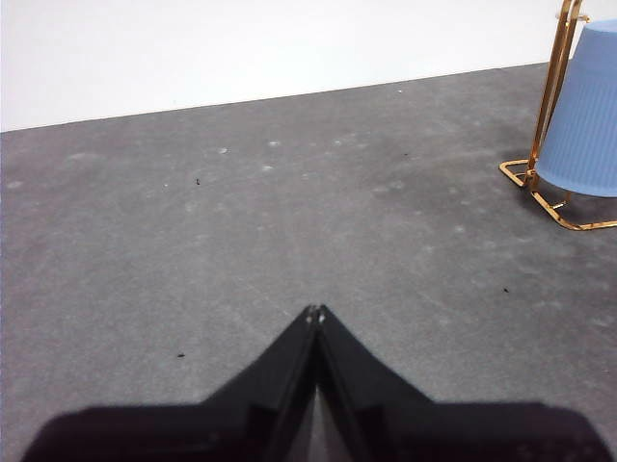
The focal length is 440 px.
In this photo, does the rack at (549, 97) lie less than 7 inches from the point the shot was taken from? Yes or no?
no

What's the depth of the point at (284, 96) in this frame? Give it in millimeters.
I'd estimate 700 millimeters.

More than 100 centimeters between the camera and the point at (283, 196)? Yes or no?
no

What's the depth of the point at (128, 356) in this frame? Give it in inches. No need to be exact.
The point at (128, 356) sits about 11 inches away.

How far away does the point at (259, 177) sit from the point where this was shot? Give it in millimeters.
469 millimeters from the camera.

